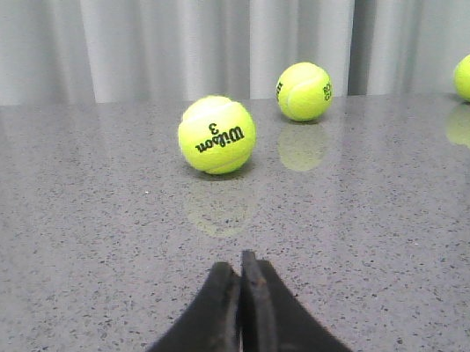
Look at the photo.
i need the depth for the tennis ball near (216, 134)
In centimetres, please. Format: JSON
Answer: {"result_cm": 34.8}
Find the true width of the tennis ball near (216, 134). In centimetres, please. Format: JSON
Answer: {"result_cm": 6.5}
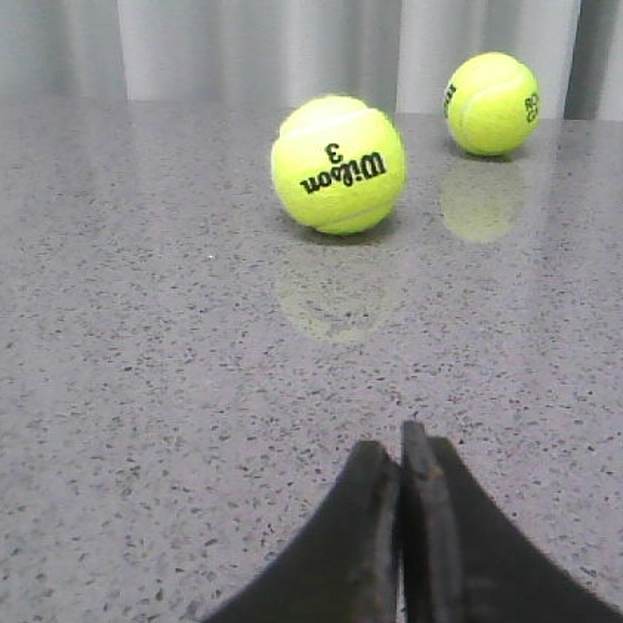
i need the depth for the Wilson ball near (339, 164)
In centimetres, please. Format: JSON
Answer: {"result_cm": 33.9}
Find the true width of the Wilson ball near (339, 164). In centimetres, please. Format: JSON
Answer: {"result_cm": 6.5}
